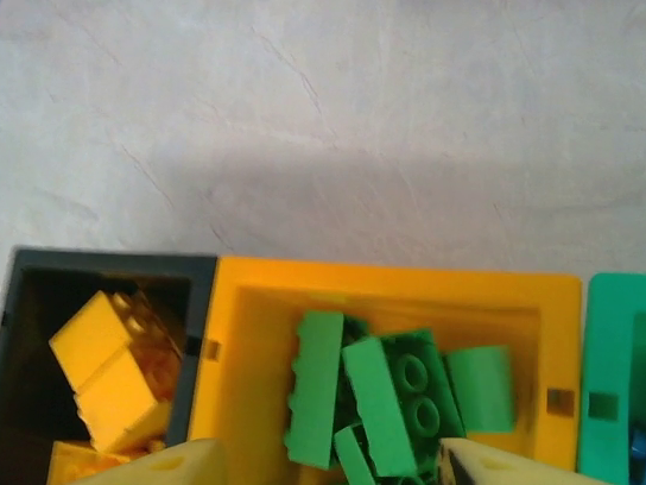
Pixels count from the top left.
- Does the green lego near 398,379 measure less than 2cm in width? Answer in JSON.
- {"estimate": false}
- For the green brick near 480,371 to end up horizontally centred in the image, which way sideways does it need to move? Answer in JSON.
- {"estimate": "left"}
